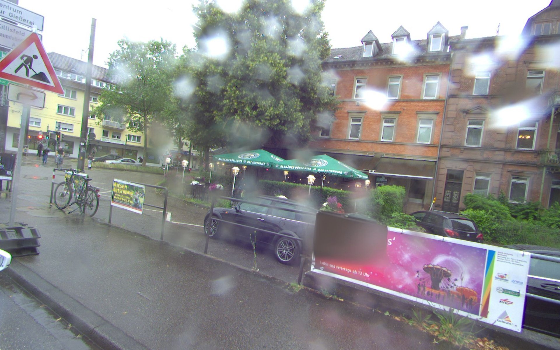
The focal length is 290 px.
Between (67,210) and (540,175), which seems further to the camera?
(540,175)

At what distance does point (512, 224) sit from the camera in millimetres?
16946

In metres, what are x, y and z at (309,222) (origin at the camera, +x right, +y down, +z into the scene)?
(0.66, 0.88, 6.67)

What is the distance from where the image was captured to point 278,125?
19738 millimetres

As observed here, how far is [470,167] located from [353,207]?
10.1m

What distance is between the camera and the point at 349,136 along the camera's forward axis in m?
25.7

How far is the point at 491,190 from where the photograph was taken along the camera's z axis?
20.5m

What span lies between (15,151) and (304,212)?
55.8 m

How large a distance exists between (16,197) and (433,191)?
24.2m

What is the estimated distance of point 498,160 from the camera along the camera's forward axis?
20.3m

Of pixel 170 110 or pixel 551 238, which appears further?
pixel 170 110

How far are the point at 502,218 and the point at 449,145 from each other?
817 cm

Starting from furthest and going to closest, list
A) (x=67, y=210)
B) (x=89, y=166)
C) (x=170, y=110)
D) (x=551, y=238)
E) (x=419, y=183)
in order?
(x=89, y=166) > (x=170, y=110) > (x=419, y=183) > (x=551, y=238) > (x=67, y=210)

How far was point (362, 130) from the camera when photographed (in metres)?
25.1

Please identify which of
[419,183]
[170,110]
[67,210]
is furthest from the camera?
[170,110]

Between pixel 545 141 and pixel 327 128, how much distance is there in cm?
1549

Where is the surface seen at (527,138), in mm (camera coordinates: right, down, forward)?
(18906, -3301, 22082)

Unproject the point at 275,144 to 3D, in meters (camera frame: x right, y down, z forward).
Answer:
(-0.50, -3.30, 26.00)

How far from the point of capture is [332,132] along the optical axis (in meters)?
26.4

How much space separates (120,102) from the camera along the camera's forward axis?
32.9 metres

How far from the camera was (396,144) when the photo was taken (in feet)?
77.7

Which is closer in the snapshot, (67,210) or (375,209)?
(67,210)

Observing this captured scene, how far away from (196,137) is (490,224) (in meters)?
18.7
